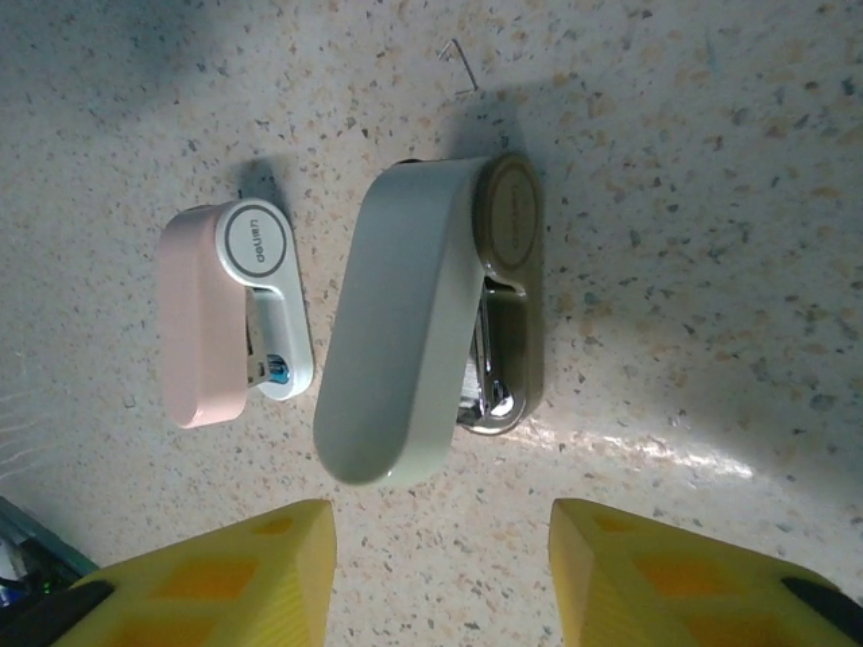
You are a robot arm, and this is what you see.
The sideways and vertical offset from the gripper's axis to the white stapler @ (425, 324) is 3 mm left and 33 mm up.
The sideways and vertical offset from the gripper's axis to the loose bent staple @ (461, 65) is 5 mm right and 73 mm up.
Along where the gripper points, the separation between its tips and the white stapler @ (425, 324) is 12 mm.
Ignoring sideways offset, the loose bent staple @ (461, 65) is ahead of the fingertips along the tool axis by 64 mm.
